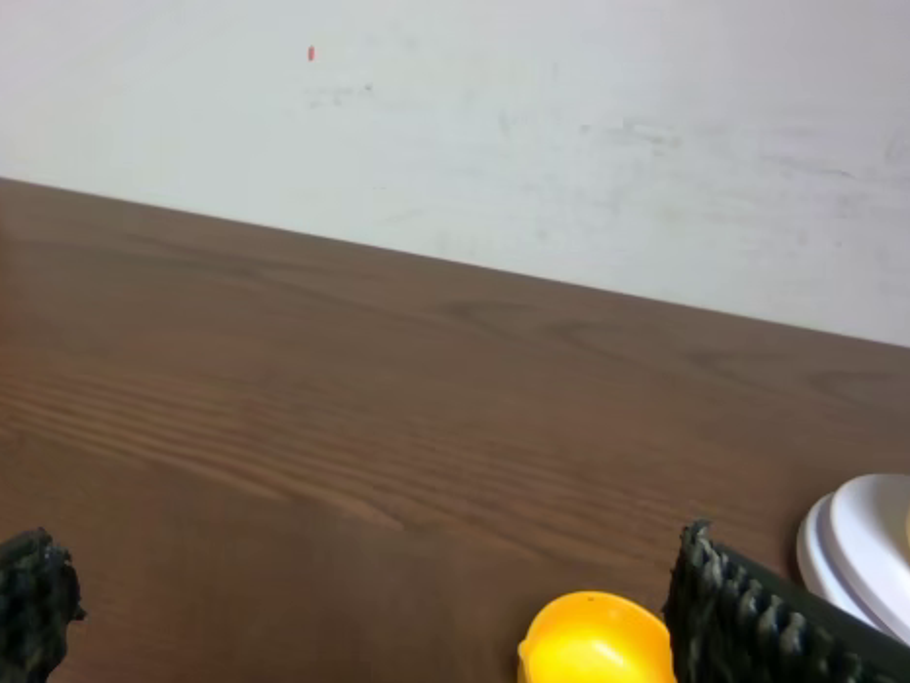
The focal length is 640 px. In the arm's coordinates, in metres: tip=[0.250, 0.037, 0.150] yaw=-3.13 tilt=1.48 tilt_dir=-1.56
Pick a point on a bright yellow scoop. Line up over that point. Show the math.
Bright yellow scoop: pixel (596, 656)
Going straight down, the gripper lands: below the image
Offset right in the image ~ 0.108 m
Offset up in the image ~ 0.093 m
Image right, in the arm's axes = (cos(yaw), sin(yaw)) = (cos(-3.13), sin(-3.13)) = (-1.000, -0.012)
Image up, in the arm's axes = (-sin(yaw), cos(yaw)) = (0.012, -1.000)
Move = offset right * image right + offset up * image up = 0.108 * (-1.000, -0.012) + 0.093 * (0.012, -1.000) = (-0.107, -0.094) m
New position = tip + move = (0.250, 0.037) + (-0.107, -0.094) = (0.143, -0.057) m
Length of the move = sqrt((-0.107)**2 + (-0.094)**2) = 0.142 m
Lined up to begin with (within 0.02 m)? 0.142 >= 0.02, so no
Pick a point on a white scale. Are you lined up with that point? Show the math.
White scale: pixel (856, 562)
Going straight down, the gripper lands: below the image
Offset right in the image ~ 0.233 m
Offset up in the image ~ 0.131 m
Image right, in the arm's axes = (cos(yaw), sin(yaw)) = (cos(-3.13), sin(-3.13)) = (-1.000, -0.012)
Image up, in the arm's axes = (-sin(yaw), cos(yaw)) = (0.012, -1.000)
Move = offset right * image right + offset up * image up = 0.233 * (-1.000, -0.012) + 0.131 * (0.012, -1.000) = (-0.231, -0.134) m
New position = tip + move = (0.250, 0.037) + (-0.231, -0.134) = (0.019, -0.097) m
Length of the move = sqrt((-0.231)**2 + (-0.134)**2) = 0.267 m
Lined up (within 0.02 m)? 0.267 >= 0.02, so no
